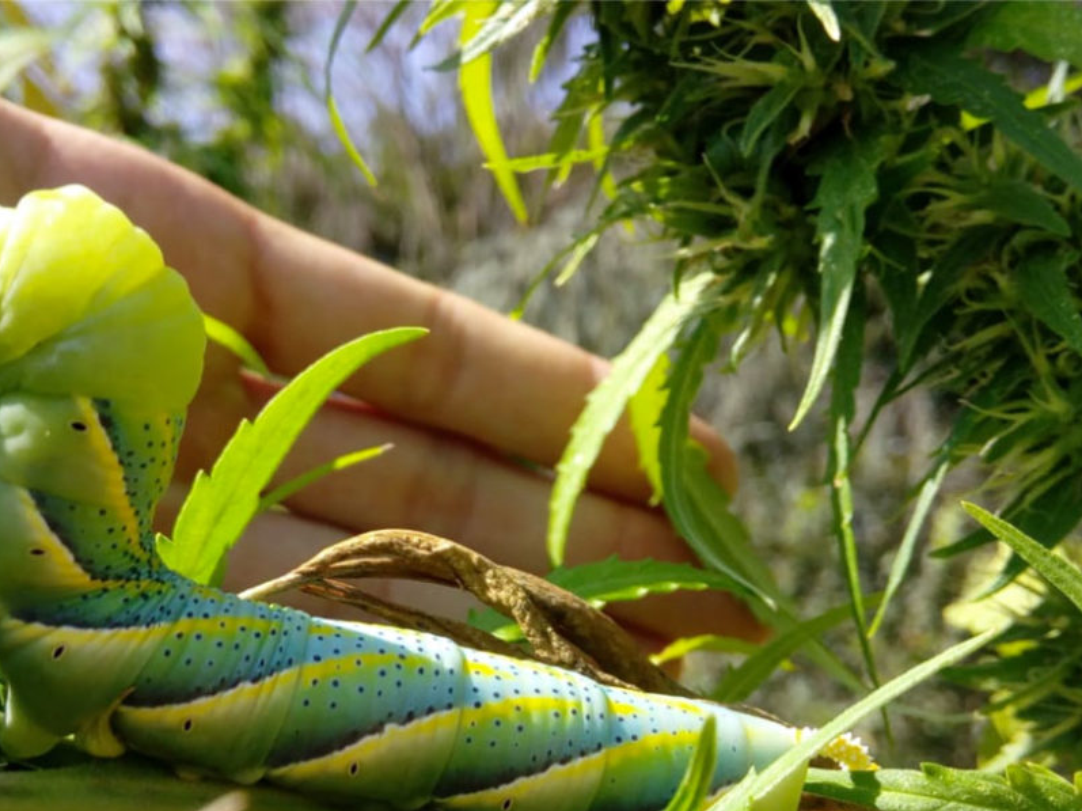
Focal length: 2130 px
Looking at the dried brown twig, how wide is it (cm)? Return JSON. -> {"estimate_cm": 0.8}
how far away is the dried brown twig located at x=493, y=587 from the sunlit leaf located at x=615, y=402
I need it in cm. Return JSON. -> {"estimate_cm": 6.7}
